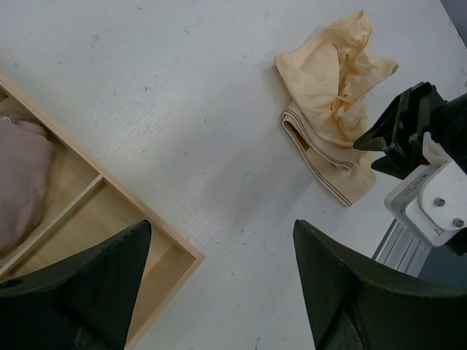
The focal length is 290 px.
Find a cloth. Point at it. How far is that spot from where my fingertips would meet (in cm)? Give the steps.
Where the fingertips would meet: pixel (222, 224), depth ≈ 14.8 cm
Cloth: pixel (25, 146), depth ≈ 21.5 cm
Forward = object depth − fingertip depth = 21.5 − 14.8 = 6.7 cm
Right of the fingertips ≈ -15.5 cm
Down from the fingertips ≈ -4.8 cm
Total distance = √(forward² + right² + down²) = √(6.7² + (-15.5)² + (-4.8)²) = 17.6 cm
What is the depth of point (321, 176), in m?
0.381
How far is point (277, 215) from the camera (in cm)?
35.4
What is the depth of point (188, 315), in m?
0.297
